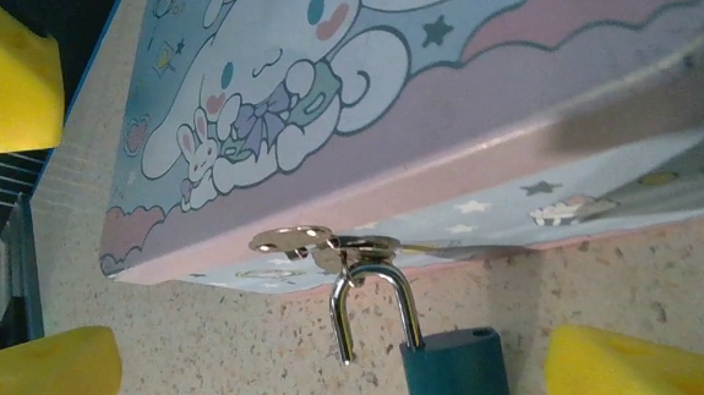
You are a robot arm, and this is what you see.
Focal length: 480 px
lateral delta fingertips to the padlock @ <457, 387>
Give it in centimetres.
3.1 centimetres right, more or less.
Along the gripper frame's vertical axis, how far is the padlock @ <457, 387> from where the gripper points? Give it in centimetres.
The gripper's vertical error to the padlock @ <457, 387>, expressed in its own frame, is 2.5 centimetres down.
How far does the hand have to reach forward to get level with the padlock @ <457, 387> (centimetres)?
1.2 centimetres along the approach axis.
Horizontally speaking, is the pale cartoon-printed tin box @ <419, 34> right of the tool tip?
yep
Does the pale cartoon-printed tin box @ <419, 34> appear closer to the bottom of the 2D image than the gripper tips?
Nope.
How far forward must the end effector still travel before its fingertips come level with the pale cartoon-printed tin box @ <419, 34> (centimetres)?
The pale cartoon-printed tin box @ <419, 34> is 1.5 centimetres ahead.
